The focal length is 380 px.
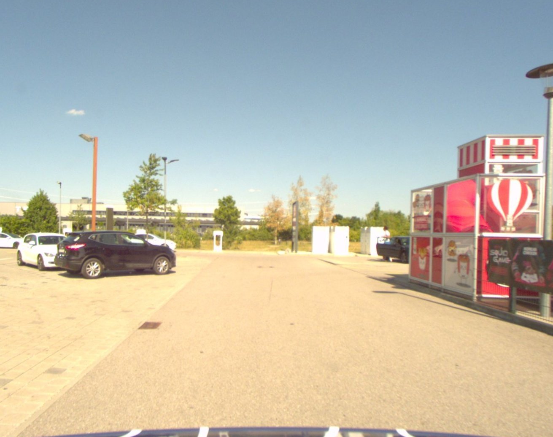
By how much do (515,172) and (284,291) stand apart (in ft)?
21.9

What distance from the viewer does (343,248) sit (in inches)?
1276

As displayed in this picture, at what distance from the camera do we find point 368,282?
510 inches

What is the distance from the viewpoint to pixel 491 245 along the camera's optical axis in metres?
8.46

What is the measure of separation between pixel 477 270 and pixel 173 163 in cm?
1890

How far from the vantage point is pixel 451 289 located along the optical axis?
9326 mm

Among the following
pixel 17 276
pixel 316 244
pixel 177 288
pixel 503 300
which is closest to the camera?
pixel 503 300

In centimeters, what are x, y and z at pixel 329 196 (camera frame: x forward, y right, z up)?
(5246, 618, 277)

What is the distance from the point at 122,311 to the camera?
767cm

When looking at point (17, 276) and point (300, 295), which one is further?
point (17, 276)

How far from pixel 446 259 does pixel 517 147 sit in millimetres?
3327

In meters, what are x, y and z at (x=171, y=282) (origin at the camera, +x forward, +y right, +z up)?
(12.37, -3.60, -2.14)

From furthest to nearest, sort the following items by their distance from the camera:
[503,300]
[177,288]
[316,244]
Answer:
[316,244], [177,288], [503,300]

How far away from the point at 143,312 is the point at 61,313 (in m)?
1.67

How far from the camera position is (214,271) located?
16179mm

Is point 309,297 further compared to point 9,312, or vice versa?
point 309,297

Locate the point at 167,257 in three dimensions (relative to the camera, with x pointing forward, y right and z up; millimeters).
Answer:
(13520, -4086, -1416)

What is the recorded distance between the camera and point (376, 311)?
8302mm

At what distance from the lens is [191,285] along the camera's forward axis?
1185cm

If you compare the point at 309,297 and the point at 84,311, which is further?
the point at 309,297

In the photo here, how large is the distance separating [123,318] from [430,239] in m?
7.56

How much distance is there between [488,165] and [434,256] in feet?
8.18

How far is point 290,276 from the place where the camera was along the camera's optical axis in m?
14.7
